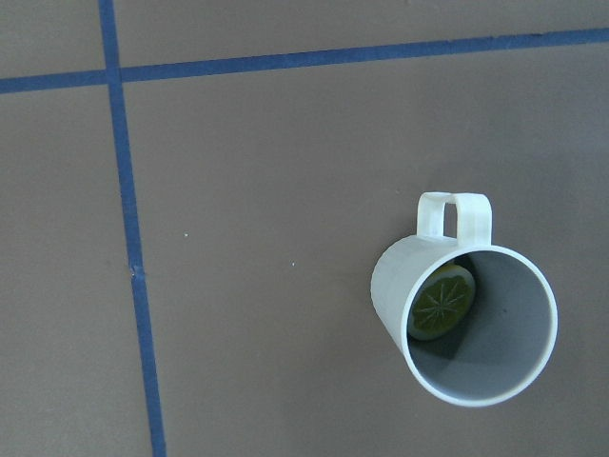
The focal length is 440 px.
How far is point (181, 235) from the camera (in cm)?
31.1
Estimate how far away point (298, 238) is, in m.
0.316
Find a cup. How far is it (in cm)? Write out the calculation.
Position in the image: (479, 366)
Edges: (413, 235), (524, 388)
Span in pixels = sqrt((524 - 413)^2 + (388 - 235)^2) = 189 px
True span: about 11.1 cm
Distance = focal length * true span / span in pixels = 440 * 11.1 / 189 = 25.8 cm
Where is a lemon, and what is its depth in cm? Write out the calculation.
Position in the image: (444, 297)
Edges: (418, 339), (464, 268)
Span in pixels = sqrt((464 - 418)^2 + (339 - 268)^2) = 85 px
True span: about 5.9 cm
Distance = focal length * true span / span in pixels = 440 * 5.9 / 85 = 30.5 cm
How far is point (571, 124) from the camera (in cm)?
31.9
